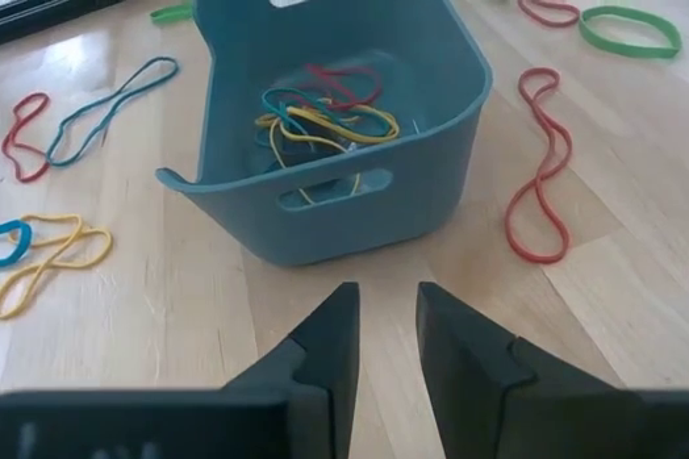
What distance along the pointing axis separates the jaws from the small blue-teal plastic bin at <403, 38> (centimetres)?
About 23.2 centimetres

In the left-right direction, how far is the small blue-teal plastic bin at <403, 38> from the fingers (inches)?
1.0 inches right

